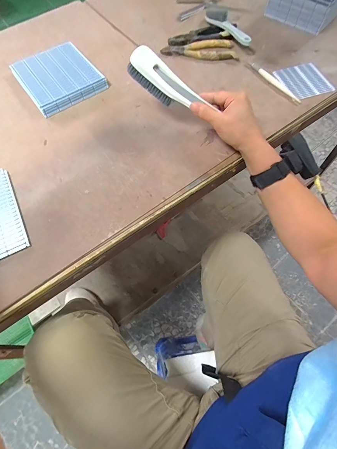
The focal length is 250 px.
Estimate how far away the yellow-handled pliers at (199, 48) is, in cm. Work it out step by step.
Edge pixels: (159, 52), (234, 52)
Real size parallel to the image plane ≈ 16.3 cm
Size in pixels = 234 - 159 = 75 px
Distance from the camera = focal length × real size / size in pixels = 250 × 16.3 / 75 = 54.3 cm
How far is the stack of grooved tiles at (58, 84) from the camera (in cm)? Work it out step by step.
Edge pixels: (26, 93), (90, 62)
Real size parallel to the image plane ≈ 14.5 cm
Size in pixels = √((90 - 26)² + (93 - 62)²) = 71 px
Distance from the camera = focal length × real size / size in pixels = 250 × 14.5 / 71 = 51.1 cm
